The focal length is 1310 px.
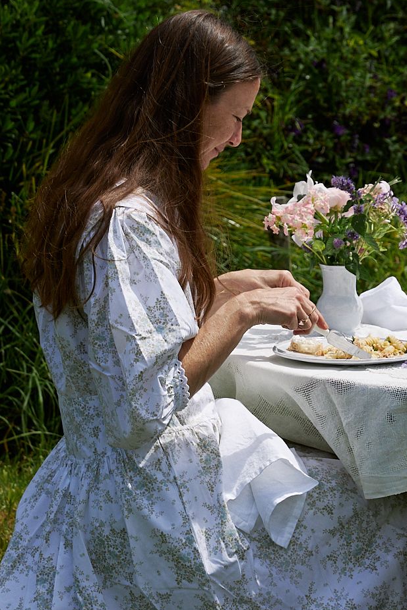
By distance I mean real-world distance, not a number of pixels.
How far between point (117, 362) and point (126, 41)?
2950mm

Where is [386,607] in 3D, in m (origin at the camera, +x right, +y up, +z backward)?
(0.36, -0.59, -2.56)

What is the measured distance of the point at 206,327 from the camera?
2483 mm

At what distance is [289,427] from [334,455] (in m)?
0.11

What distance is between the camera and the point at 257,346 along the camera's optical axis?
2862 millimetres

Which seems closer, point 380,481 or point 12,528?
point 380,481

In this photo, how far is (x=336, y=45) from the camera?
6207mm

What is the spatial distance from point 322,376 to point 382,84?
3888 millimetres

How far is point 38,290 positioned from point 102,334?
0.21 m

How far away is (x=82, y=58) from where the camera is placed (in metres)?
4.96

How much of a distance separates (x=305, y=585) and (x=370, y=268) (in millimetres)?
2727

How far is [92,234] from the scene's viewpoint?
2.38m

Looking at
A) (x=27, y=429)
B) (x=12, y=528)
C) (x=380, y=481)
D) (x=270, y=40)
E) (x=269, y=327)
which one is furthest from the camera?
(x=270, y=40)

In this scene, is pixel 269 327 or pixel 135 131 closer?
pixel 135 131

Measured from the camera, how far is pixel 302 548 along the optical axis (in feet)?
8.25

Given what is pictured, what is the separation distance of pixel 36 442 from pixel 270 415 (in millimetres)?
2165

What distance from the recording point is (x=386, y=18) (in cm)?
652

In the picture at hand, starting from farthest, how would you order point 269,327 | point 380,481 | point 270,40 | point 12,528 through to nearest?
point 270,40, point 12,528, point 269,327, point 380,481

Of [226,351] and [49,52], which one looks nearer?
[226,351]

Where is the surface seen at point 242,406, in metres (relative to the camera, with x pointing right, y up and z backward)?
(0.08, -0.21, -2.64)

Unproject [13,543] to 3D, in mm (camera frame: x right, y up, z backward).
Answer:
(-379, -479, -2669)

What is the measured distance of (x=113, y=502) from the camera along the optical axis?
2.49m

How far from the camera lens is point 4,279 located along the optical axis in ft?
15.6
